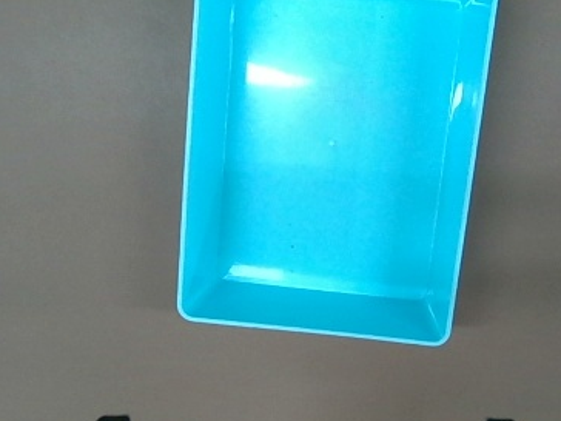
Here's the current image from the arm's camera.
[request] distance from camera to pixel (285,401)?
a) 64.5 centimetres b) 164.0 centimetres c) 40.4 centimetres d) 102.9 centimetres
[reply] a
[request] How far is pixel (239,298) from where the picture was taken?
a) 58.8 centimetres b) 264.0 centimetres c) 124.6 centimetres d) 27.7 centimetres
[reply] a
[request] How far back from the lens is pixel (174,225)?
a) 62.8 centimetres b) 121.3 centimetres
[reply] a
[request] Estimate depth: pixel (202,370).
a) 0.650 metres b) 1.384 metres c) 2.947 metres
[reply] a
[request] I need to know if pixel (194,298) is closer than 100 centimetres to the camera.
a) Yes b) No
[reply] a
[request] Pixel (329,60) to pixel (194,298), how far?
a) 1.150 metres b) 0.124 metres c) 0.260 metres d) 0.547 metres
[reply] c
